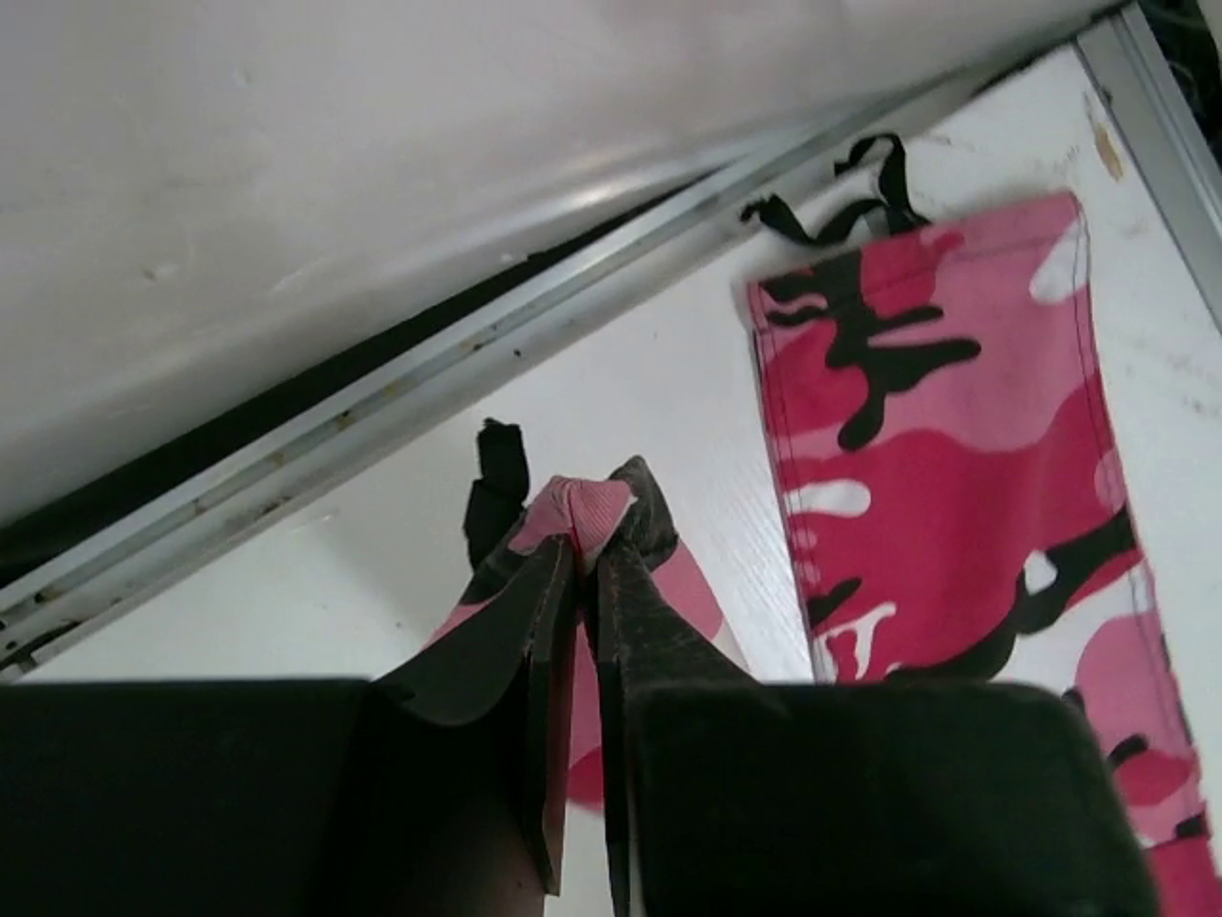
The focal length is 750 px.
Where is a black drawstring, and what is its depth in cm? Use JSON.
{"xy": [892, 201], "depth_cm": 38.0}
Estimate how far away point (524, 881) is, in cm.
7.6
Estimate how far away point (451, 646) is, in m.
0.090
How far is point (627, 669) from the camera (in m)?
0.081
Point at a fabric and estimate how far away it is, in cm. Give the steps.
Position in the image: (965, 545)
Endpoints: (808, 623), (1141, 553)
Apparent size = √((1141 − 808)² + (623 − 553)²) = 340 px
Physical size ≈ 18.8 cm
Depth = focal length × physical size ÷ apparent size = 750 × 18.8 ÷ 340 = 41.5 cm
